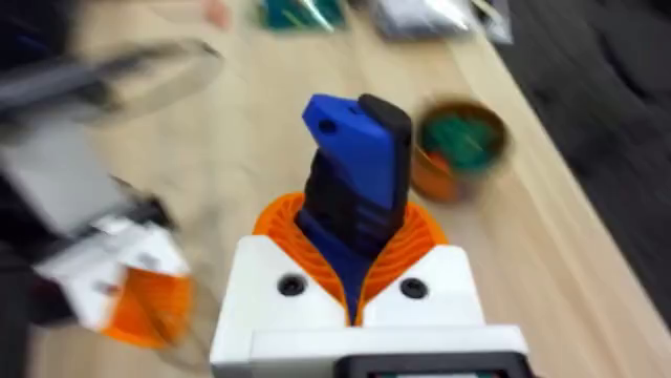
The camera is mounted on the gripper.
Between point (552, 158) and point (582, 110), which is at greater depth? Point (582, 110)
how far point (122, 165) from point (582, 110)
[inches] 83.9in
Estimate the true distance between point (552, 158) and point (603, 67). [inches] 78.6in
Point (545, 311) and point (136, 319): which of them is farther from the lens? Point (545, 311)
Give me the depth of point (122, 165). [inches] 22.4in
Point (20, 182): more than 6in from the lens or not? Yep
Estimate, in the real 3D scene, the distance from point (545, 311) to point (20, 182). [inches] 22.8in
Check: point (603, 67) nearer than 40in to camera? Nope
